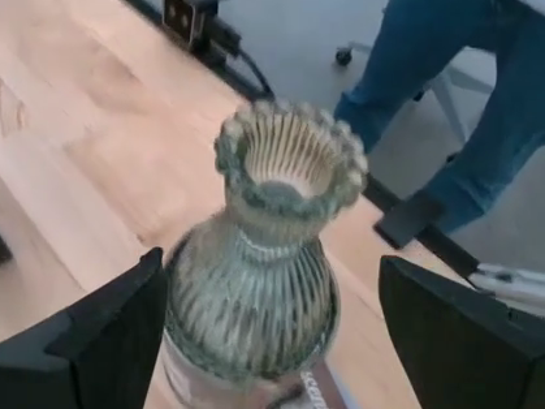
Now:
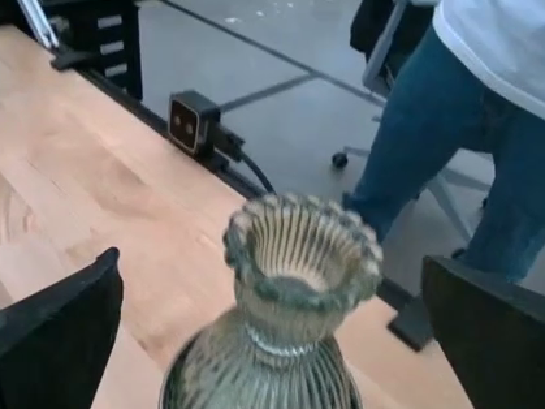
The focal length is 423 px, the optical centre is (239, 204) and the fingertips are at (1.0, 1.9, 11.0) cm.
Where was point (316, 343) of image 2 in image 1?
[300, 243]
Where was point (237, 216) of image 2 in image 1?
[228, 125]
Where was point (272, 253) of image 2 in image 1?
[262, 160]
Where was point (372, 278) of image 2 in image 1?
[356, 188]
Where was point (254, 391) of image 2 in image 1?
[241, 283]
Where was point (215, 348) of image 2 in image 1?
[207, 246]
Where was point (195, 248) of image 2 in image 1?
[190, 146]
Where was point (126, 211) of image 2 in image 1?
[120, 108]
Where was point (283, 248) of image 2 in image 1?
[273, 155]
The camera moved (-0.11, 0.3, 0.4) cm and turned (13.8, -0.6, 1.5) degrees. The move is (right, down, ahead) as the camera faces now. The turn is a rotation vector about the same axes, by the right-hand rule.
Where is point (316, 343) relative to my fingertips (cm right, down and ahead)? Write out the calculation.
Same point in image 1: (300, 243)
Lens distortion: small
Without the rotation = (300, 243) rotated by (-13.8, 0.6, -1.5) degrees = (310, 349)
Parallax in x = 310 - 316 = -6 px, too small to triangulate
Depth ≈ 11.0 cm
Right of the camera = (x - centre x) · depth / focal length = (316 - 239) · 11.0 / 423 = 2.0 cm
Down from the camera = (y - centre y) · depth / focal length = (343 - 204) · 11.0 / 423 = 3.6 cm
From the fingertips = (right, down, depth) - fingertips = (2.0, 3.6, 11.0) - (1.0, 1.9, 11.0) = (1.0, 1.7, 0.0) cm
Between the fingers? maybe
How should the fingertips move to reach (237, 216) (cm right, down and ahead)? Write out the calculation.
Same point in image 1: (228, 125)
Lens distortion: small
Without the rotation = (228, 125) rotated by (-13.8, 0.6, -1.5) degrees = (232, 228)
Parallax in y = 228 - 216 = 12 px
Pixels from centre = 228 - 204 = 24 px
Depth = (focal length · move down - pixels from centre · move ahead) / parallax = (423 · 0.3 - 24 · 0.4) / 12 = (126.9 - 9.6) / 12 = 117.3 / 12 = 9.8 cm
Right of the camera = (x - centre x) · depth / focal length = (237 - 239) · 9.8 / 423 = 0.0 cm
Down from the camera = (y - centre y) · depth / focal length = (216 - 204) · 9.8 / 423 = 0.3 cm
From the fingertips = (right, down, depth) - fingertips = (0.0, 0.3, 9.8) - (1.0, 1.9, 11.0) = (-1.0, -1.6, -1.2) cm
Between the fingers? no
